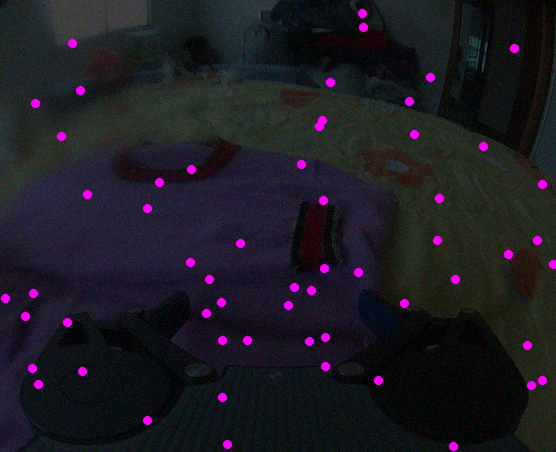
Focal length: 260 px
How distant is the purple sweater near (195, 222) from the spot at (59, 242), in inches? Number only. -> 5.5
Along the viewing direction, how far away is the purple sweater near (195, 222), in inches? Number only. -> 7.8
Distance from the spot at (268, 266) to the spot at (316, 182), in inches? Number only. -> 4.3
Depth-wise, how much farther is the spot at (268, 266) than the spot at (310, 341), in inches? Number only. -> 1.2
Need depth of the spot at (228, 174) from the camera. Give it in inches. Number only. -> 10.1
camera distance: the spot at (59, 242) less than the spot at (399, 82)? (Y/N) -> Y.
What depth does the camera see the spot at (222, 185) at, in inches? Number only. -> 9.3
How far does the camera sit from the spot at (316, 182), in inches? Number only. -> 9.5
